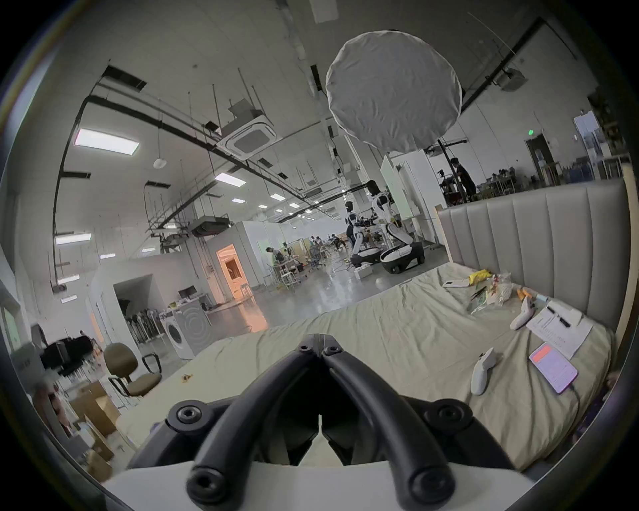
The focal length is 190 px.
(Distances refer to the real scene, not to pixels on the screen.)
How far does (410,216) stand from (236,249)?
6.122 metres

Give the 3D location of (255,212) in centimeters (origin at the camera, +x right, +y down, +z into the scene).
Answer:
(-272.6, -183.9, 764.0)

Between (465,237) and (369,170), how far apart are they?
4.814 m

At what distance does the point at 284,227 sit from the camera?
748.4cm

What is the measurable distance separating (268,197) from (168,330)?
6.403m

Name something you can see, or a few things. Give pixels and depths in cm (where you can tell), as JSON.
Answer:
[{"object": "office chair", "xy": [128, 369]}, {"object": "sheet", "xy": [397, 331], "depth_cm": 68.0}, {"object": "padded headboard", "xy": [539, 242]}, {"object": "phone", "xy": [553, 367]}]

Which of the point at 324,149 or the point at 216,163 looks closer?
the point at 216,163

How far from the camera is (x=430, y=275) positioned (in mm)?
1028

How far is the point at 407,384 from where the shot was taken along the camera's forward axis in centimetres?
40.8

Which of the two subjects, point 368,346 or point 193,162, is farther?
point 193,162

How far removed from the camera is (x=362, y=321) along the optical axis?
89.3cm

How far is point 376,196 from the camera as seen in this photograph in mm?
2855

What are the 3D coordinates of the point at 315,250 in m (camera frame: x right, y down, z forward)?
(-0.155, -0.184, 6.742)

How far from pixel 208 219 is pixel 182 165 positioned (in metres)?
2.381

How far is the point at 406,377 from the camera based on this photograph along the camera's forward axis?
434mm

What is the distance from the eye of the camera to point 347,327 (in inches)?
35.17

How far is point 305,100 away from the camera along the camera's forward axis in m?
3.901

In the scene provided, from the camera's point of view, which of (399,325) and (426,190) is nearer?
(399,325)
